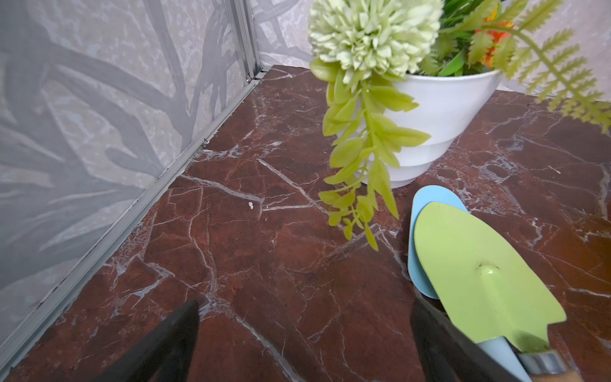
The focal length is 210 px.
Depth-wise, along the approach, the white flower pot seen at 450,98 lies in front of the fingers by 7.4 centimeters.
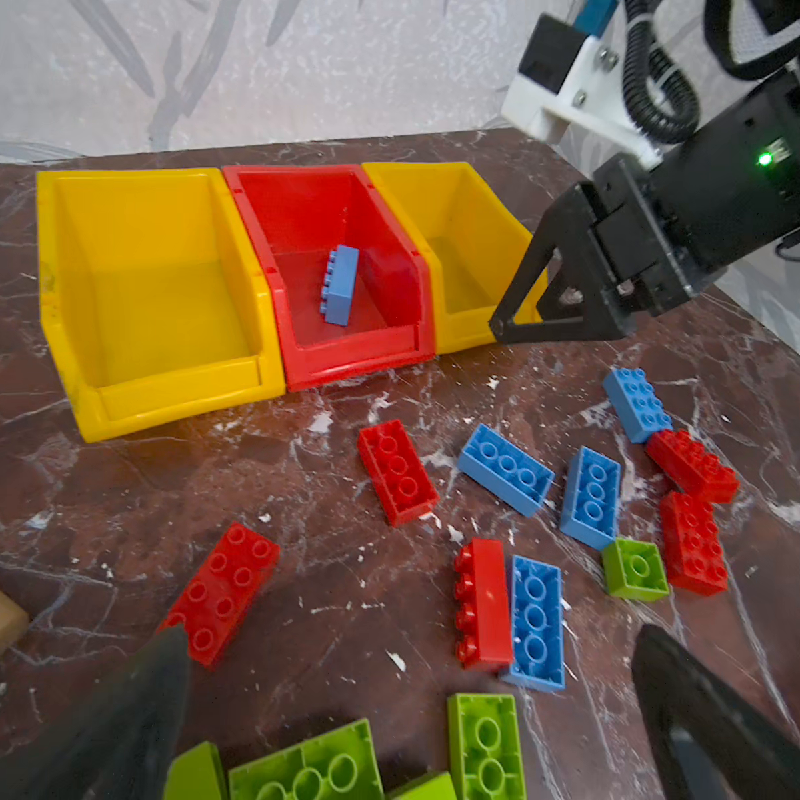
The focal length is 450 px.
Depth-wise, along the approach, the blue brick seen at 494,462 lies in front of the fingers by 21.5 centimeters.
